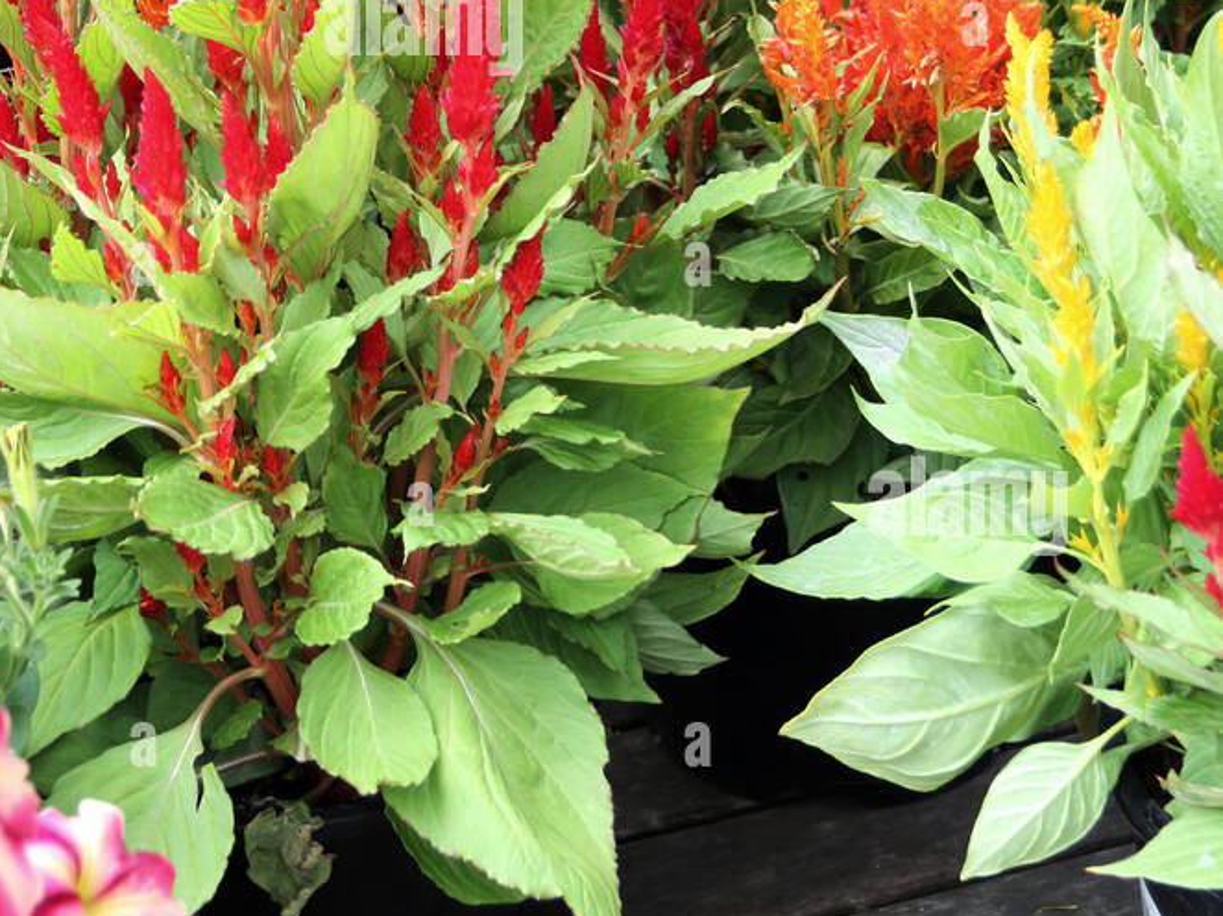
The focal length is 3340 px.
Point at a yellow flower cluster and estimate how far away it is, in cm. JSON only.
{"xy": [1053, 246], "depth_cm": 89.6}
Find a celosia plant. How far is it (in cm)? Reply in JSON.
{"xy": [335, 272], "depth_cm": 99.5}
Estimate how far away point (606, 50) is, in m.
1.095
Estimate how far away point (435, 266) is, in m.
0.963
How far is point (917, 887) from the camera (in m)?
1.165
